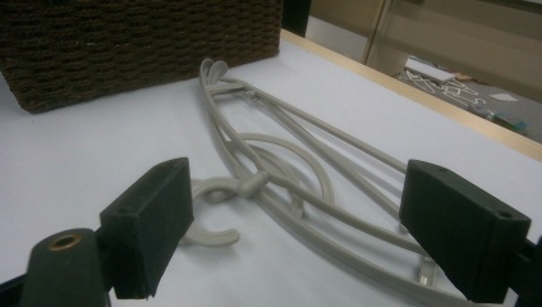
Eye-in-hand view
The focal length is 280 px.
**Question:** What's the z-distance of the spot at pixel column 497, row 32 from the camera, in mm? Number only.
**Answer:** 1245

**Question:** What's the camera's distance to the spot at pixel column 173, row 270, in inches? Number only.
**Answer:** 8

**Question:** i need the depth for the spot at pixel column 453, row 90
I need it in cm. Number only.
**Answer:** 202

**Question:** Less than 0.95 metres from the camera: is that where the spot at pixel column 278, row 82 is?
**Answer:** yes

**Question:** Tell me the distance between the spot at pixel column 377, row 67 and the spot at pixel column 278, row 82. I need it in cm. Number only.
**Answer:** 171

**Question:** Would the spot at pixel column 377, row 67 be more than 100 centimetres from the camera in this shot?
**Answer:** yes

